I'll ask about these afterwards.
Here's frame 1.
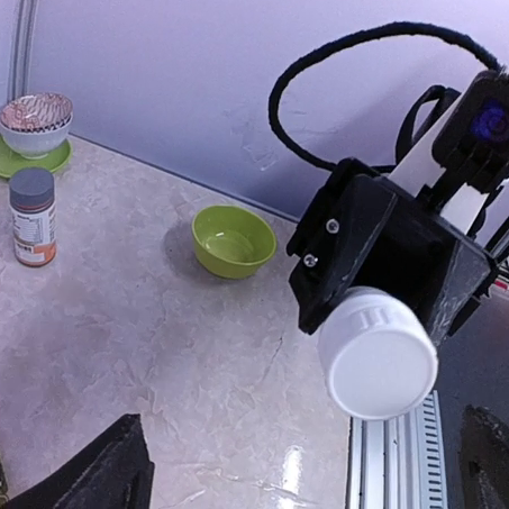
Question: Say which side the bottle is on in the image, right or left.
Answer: Left.

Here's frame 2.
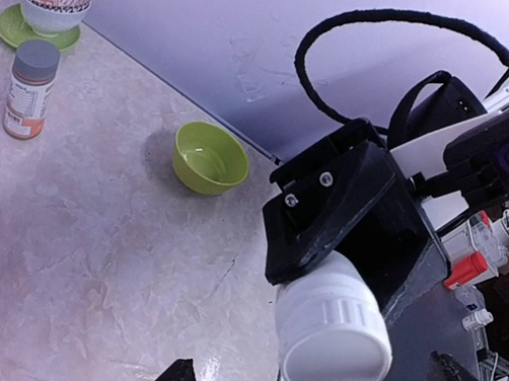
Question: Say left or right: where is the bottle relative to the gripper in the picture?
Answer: Left.

